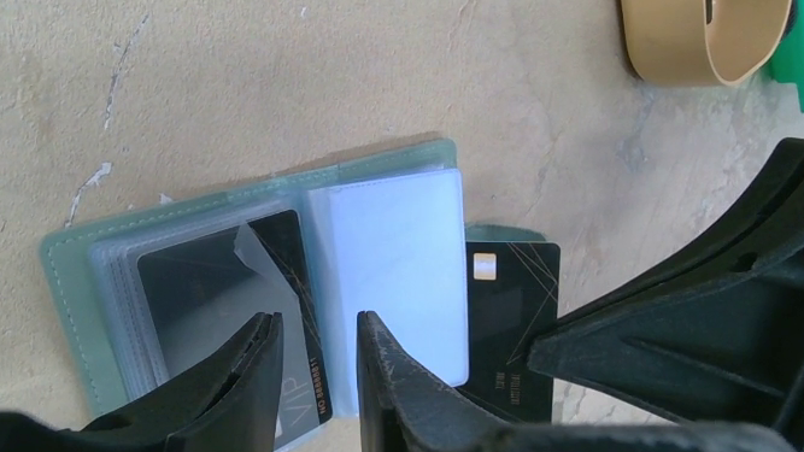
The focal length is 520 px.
<question>Tapping the tan oval tray at 687,51 on its left edge sends it which way, away from the centre or toward the centre of the image?</question>
<answer>away from the centre</answer>
<question>Should someone push the black card at 512,268 rightward, as the camera sees it, to bring it within the gripper's reach?</question>
<answer>no</answer>
